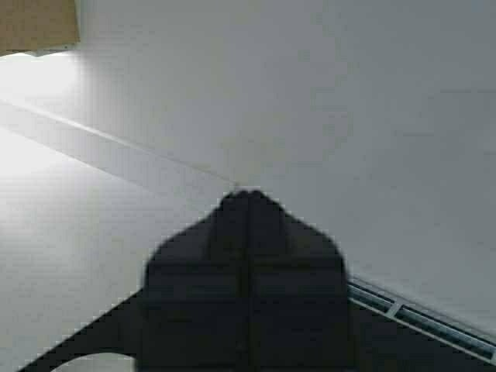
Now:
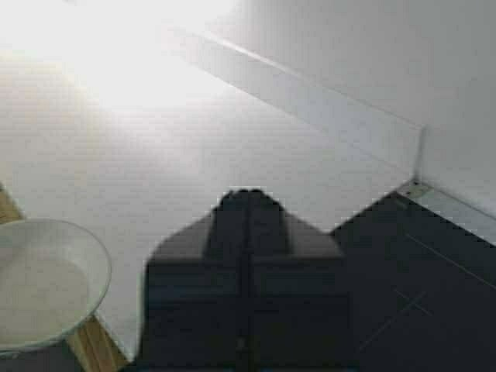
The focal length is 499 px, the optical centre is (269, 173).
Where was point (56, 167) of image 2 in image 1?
out of view
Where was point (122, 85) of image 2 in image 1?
out of view
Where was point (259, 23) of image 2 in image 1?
[97, 103]
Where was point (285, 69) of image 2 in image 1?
[123, 142]
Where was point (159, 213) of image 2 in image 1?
out of view
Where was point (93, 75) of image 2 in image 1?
out of view
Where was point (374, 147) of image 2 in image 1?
[204, 205]
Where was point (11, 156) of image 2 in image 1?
out of view
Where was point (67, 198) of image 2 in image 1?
out of view
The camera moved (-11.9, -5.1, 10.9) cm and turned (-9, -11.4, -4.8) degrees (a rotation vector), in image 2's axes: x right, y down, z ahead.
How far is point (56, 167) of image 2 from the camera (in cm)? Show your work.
In image 1: out of view, so can't triangulate
Estimated depth ≈ 91.0 cm
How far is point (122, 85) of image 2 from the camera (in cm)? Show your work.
In image 1: out of view, so can't triangulate
Estimated depth ≈ 118.6 cm
